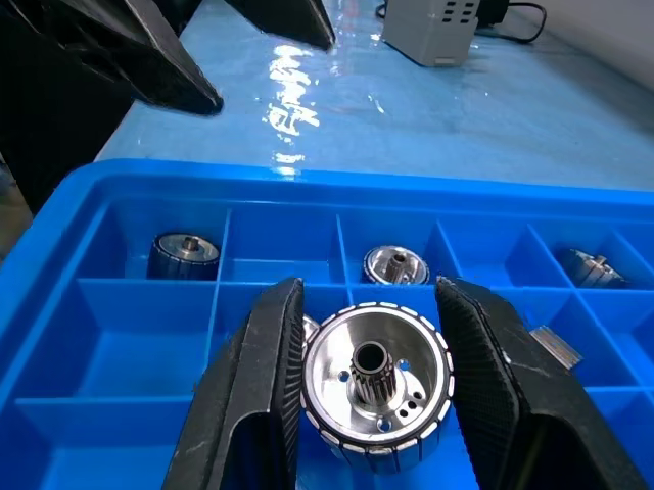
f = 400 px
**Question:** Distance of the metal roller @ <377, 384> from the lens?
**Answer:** around 8.8 centimeters

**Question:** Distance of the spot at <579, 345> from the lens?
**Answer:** around 17.4 centimeters

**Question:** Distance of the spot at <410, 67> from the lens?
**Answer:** around 49.8 centimeters

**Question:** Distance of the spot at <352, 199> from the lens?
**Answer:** around 18.9 centimeters

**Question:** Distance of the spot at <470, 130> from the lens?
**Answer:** around 37.8 centimeters

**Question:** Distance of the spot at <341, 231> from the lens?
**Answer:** around 19.8 centimeters

